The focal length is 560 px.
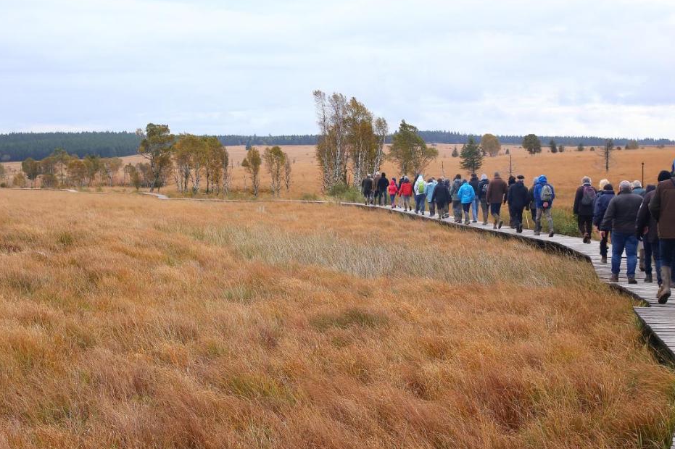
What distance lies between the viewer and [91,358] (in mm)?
5385

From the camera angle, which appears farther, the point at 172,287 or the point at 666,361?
the point at 172,287

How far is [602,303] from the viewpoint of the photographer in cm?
773

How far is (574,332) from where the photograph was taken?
650 cm

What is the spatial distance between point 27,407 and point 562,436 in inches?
155

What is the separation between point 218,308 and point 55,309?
80.0 inches

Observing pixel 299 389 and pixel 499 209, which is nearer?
pixel 299 389

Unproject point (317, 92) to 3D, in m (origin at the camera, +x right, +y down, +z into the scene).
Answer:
(-1.67, -11.19, 47.53)

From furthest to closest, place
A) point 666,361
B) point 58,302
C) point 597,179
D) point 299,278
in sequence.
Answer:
1. point 597,179
2. point 299,278
3. point 58,302
4. point 666,361

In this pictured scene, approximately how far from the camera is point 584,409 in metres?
4.33

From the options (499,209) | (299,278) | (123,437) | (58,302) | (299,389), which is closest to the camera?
(123,437)

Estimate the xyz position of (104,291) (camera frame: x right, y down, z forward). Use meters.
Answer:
(-3.46, 1.00, 8.38)

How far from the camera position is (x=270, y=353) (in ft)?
18.7

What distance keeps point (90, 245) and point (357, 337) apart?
27.7 ft

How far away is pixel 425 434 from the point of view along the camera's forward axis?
12.9ft

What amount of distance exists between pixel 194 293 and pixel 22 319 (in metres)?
2.38

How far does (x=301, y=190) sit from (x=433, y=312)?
6521 cm

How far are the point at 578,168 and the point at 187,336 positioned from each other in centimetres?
7446

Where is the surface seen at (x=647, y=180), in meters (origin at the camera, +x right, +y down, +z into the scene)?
(31.15, -4.43, 57.03)

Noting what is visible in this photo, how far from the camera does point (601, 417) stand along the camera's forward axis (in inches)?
160

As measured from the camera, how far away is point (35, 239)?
41.0 feet

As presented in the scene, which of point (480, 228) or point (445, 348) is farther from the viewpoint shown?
point (480, 228)

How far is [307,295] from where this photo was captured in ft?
27.6
